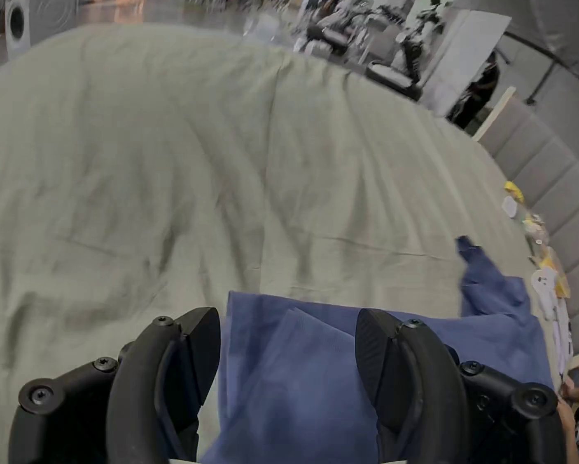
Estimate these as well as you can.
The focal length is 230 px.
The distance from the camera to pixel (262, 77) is 405 mm.
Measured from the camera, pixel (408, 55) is 1921 mm away.
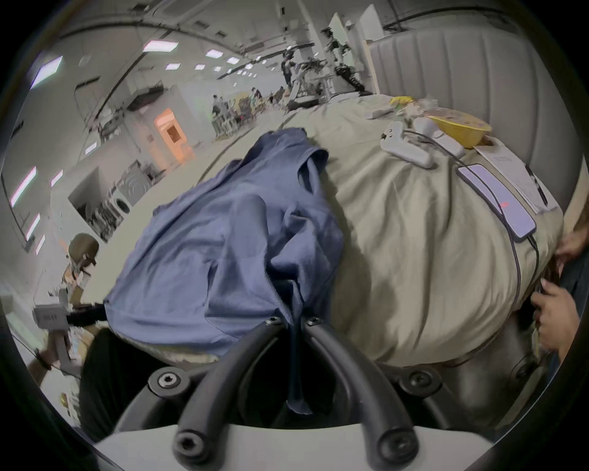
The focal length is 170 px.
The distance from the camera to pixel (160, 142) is 5049 mm.
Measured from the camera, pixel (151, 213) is 543 mm away.
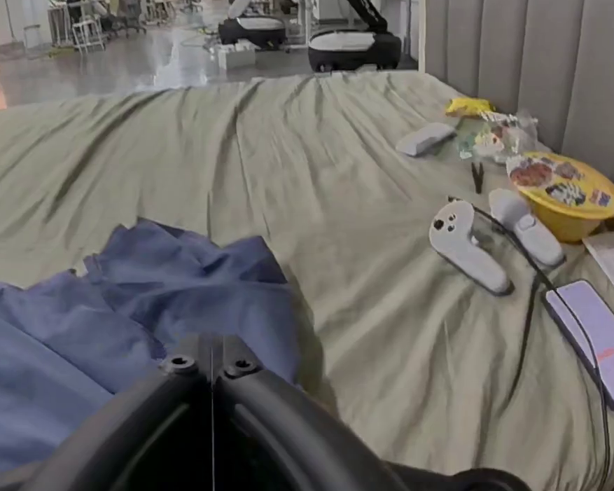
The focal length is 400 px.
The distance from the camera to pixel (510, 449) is 282 mm.
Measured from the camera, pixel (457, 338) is 376 mm away.
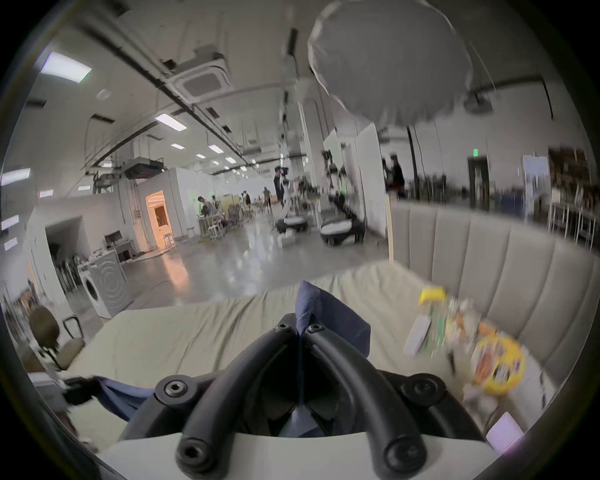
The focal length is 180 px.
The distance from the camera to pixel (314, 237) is 3272 mm.
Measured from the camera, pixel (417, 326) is 438 mm away.
